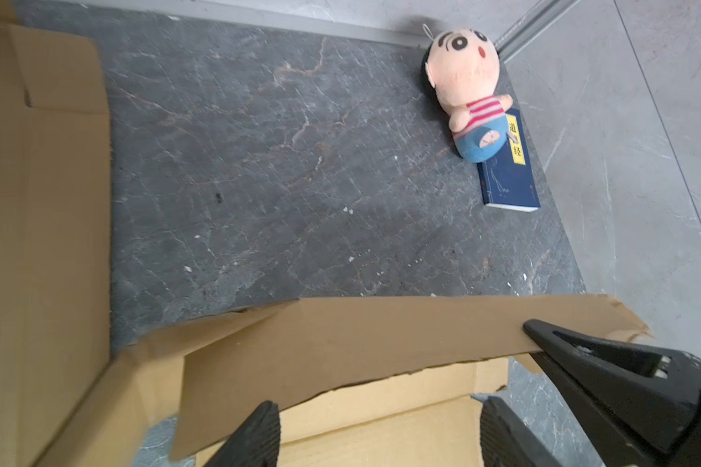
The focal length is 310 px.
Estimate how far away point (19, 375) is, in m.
0.193
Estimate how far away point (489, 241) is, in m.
0.478
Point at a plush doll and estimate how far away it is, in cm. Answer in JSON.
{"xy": [462, 65], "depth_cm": 39.8}
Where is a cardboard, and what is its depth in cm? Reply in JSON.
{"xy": [27, 175], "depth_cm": 21.4}
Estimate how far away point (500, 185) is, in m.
0.506
